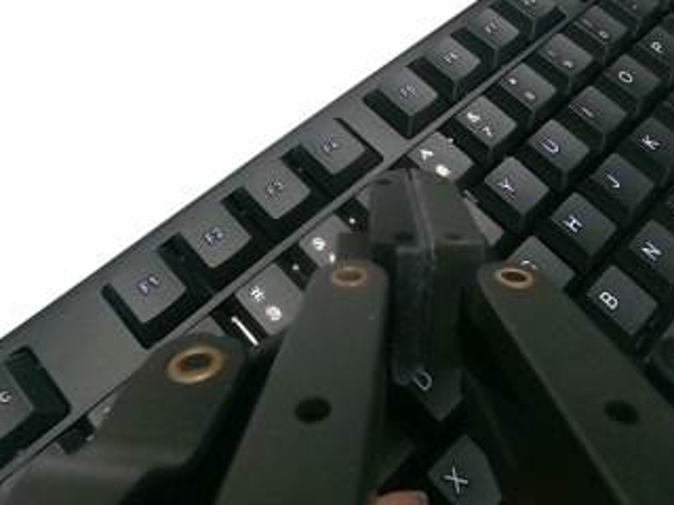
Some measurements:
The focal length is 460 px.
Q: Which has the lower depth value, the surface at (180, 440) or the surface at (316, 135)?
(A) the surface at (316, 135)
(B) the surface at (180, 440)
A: B
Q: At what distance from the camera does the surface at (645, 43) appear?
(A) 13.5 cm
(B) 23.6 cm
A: A
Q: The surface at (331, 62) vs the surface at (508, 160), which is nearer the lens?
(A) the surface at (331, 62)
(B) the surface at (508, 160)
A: B
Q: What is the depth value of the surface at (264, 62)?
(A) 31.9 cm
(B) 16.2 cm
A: B
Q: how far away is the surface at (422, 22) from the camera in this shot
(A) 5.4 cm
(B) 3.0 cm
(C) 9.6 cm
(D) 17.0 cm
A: D
